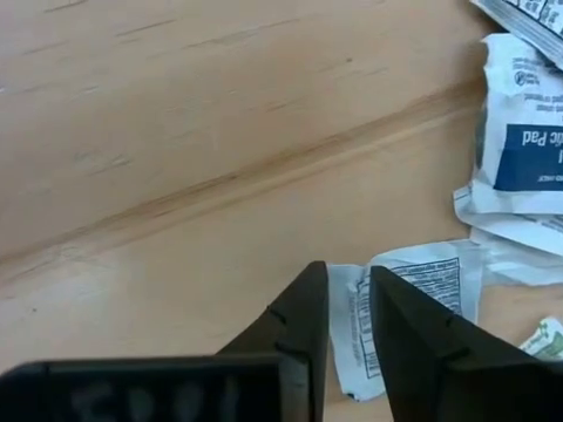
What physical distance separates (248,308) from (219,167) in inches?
1.76

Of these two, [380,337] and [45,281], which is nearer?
[380,337]

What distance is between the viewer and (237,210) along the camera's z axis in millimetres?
112

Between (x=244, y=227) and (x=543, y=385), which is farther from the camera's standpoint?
(x=244, y=227)

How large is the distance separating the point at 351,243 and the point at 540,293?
6.9 centimetres

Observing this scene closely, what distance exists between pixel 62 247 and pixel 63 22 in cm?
6.0

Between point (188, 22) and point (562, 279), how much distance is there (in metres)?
0.136

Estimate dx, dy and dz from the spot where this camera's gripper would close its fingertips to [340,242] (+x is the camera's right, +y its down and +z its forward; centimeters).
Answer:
(-0.2, -1.1, 0.7)

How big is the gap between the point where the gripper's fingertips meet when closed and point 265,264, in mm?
27

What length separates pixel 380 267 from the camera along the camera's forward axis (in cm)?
10.3

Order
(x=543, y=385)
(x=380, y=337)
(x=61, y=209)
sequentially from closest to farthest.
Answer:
(x=543, y=385), (x=380, y=337), (x=61, y=209)

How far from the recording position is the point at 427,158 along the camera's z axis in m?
0.109

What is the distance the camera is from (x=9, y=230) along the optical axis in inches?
4.48

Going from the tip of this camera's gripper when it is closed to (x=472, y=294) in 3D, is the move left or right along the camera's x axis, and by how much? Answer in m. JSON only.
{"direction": "right", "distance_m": 0.039}

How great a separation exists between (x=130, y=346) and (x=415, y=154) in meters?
0.106

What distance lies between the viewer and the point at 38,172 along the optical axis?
0.110 meters

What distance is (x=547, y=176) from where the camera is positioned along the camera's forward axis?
103mm

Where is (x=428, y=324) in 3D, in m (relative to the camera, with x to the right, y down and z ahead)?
(0.027, 0.021, 0.068)

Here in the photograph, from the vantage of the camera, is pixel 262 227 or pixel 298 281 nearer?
pixel 298 281

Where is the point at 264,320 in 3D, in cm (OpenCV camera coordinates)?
(-0.3, 2.1, 7.2)

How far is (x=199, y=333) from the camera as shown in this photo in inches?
4.79

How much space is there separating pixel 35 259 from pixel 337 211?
0.089m

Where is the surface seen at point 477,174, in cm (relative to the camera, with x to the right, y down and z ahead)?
(5.5, -1.0, 10.2)

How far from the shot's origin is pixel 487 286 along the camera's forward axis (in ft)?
0.390

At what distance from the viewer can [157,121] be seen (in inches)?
4.20

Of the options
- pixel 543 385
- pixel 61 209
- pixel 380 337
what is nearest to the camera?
pixel 543 385

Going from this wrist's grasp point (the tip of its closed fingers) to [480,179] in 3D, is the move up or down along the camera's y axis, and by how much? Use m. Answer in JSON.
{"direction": "up", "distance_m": 0.029}
